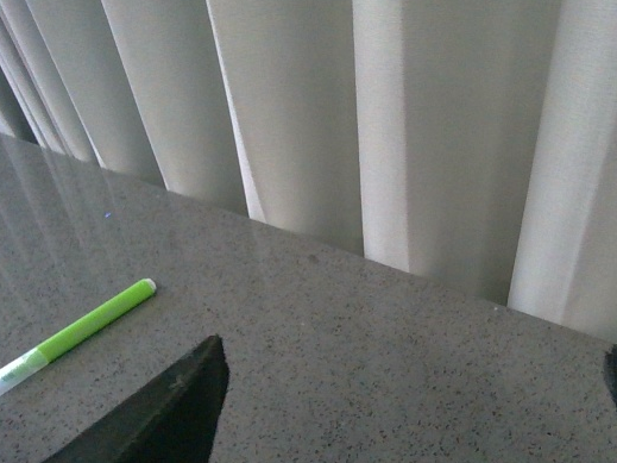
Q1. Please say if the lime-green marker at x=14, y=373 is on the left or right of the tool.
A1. I'd say left.

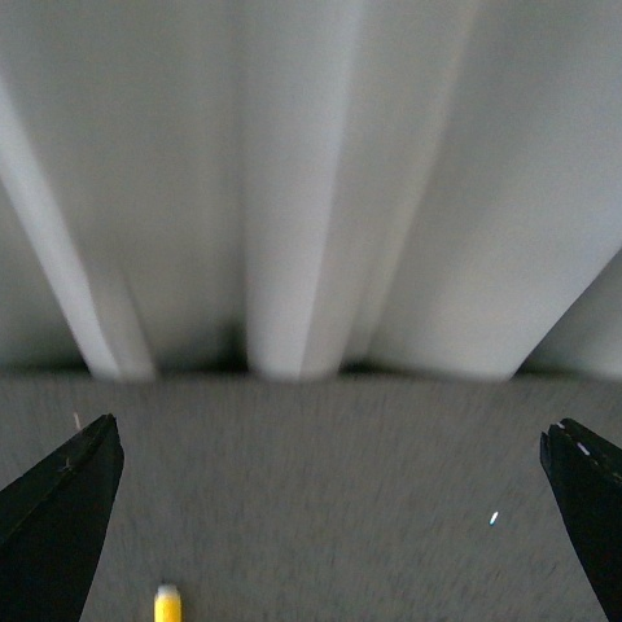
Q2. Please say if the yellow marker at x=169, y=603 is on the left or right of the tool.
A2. I'd say left.

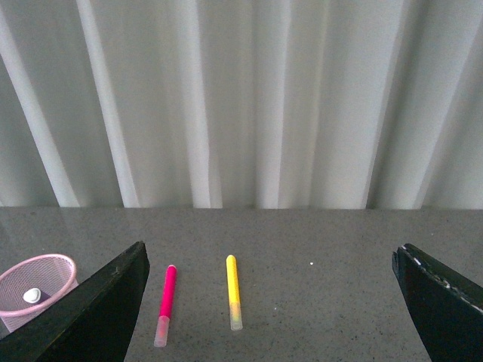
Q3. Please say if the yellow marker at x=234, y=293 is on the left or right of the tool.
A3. I'd say left.

